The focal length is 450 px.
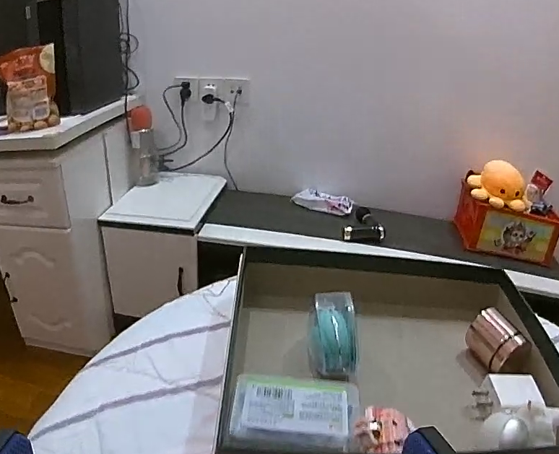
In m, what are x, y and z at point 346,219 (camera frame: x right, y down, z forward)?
(0.206, -0.025, 1.367)

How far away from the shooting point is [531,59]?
1222 millimetres

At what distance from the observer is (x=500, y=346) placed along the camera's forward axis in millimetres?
348

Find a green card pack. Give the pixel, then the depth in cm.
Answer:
(293, 409), 27.4 cm

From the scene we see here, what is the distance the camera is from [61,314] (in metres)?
1.21

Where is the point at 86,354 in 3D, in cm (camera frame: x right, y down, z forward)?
(-61.1, 39.7, 127.4)

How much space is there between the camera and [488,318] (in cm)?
37.2

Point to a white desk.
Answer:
(22,138)

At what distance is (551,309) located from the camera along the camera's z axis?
1.15m

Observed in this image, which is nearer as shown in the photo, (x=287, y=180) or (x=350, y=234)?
(x=350, y=234)

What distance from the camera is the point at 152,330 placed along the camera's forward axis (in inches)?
15.16

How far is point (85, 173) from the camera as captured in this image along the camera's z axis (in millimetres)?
1129

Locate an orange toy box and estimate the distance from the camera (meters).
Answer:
(510, 225), 1.232 meters

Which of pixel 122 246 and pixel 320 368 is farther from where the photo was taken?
pixel 122 246

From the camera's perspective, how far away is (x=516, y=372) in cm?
35.0

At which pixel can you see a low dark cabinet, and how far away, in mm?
[417,234], 1334 mm

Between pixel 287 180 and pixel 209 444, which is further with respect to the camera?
pixel 287 180

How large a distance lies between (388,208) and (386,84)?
1.379 ft

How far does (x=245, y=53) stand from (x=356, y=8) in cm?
37.9

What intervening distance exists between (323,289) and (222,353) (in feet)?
0.41

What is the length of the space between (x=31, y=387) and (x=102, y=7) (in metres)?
1.18
